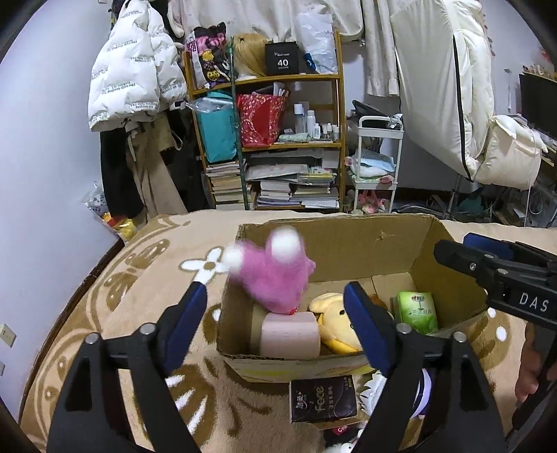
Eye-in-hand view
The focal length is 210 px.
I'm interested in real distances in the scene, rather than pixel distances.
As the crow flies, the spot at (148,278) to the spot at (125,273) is 8.6 centimeters.
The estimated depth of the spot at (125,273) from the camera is 35.0 centimeters.
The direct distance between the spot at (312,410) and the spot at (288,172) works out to 98.5 centimeters.
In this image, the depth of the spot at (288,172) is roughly 102.5 centimeters.
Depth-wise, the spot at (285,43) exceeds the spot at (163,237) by 22.9 centimeters.
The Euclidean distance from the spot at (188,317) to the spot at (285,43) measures 102.4 centimeters.
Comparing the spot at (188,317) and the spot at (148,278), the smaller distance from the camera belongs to the spot at (188,317).
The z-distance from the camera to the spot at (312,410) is 14.3 centimeters.
